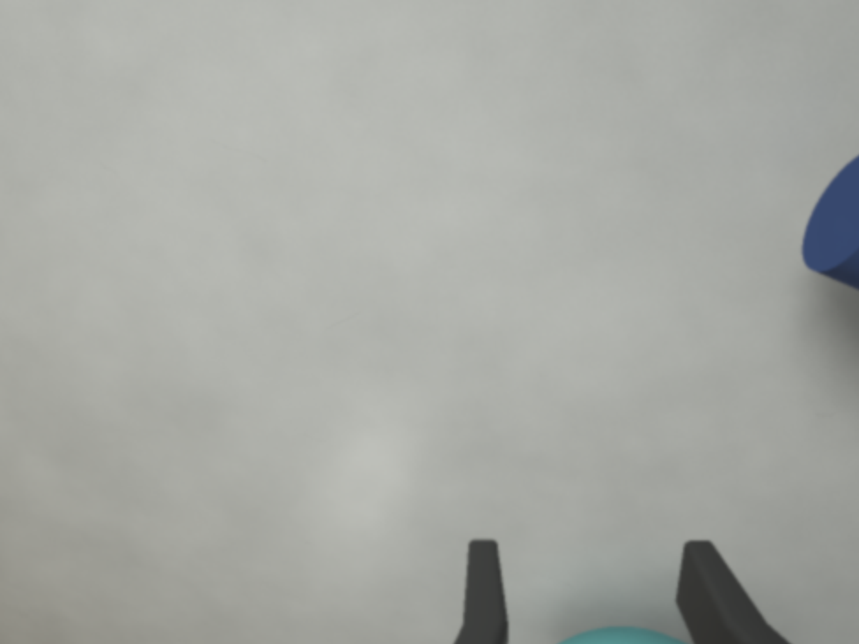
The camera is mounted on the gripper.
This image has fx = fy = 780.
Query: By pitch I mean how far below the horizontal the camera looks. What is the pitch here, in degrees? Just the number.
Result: 52
